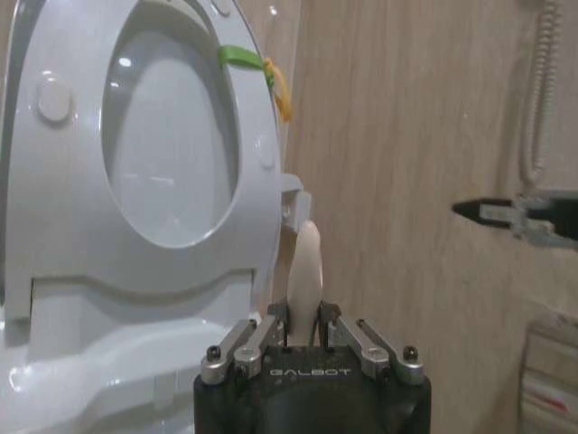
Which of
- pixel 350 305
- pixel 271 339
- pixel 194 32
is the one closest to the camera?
pixel 271 339

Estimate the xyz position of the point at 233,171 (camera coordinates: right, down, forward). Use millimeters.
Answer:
(-103, -66, 517)

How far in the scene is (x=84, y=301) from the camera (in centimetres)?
39.9

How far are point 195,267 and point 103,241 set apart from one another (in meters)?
0.127

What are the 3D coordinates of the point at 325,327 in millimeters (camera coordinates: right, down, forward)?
(19, 46, 168)

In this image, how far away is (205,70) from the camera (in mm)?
528

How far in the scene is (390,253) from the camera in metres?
0.708

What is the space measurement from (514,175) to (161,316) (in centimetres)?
63.5

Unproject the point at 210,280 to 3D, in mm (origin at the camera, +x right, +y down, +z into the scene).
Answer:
(-133, 72, 479)

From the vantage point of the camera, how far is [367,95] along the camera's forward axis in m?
0.784

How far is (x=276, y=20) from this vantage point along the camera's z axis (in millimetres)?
966

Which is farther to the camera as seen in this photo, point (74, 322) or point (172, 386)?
point (172, 386)

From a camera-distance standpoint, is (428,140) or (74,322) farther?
(428,140)

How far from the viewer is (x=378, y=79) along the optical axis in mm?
756

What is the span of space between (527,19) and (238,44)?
1.698ft

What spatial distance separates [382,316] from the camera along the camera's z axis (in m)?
0.718

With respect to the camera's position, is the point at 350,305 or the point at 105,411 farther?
the point at 350,305

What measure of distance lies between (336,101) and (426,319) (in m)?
0.510

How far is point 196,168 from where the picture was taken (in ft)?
1.715

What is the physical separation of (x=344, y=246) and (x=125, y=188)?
55.2cm

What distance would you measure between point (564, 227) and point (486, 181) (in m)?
0.358

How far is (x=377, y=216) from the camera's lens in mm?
742

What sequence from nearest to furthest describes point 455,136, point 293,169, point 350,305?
point 455,136, point 350,305, point 293,169
